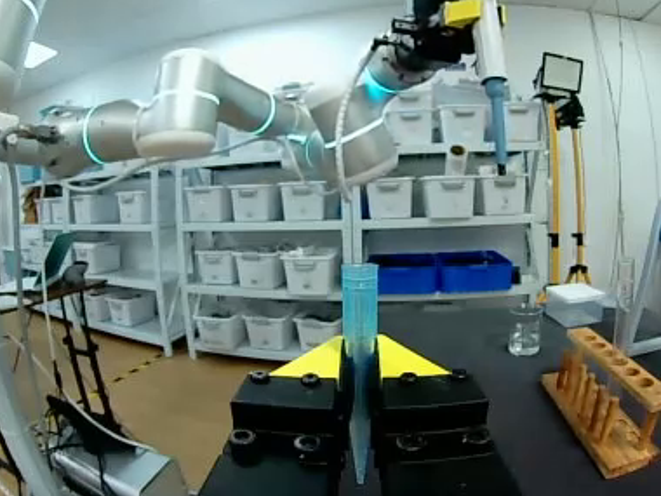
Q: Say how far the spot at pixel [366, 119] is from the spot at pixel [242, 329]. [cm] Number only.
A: 214.3
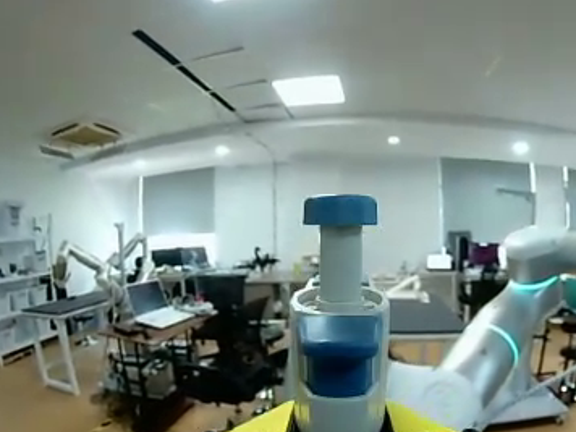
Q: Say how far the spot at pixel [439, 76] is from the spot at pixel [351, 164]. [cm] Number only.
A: 272.4
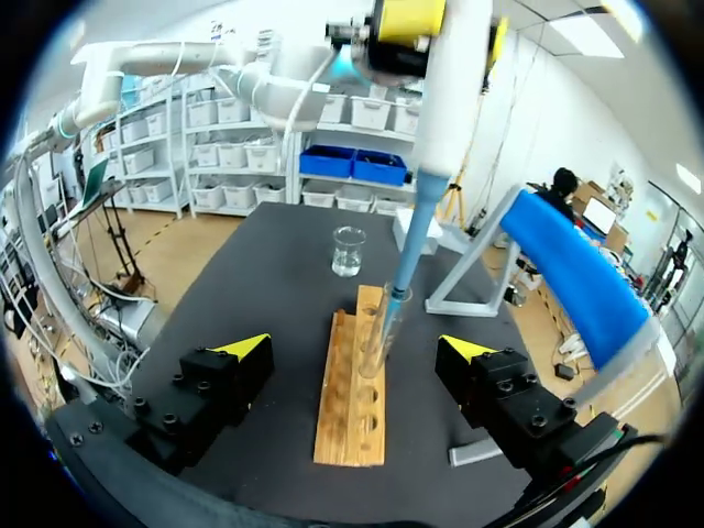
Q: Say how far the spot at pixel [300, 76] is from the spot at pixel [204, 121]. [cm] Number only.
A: 206.0
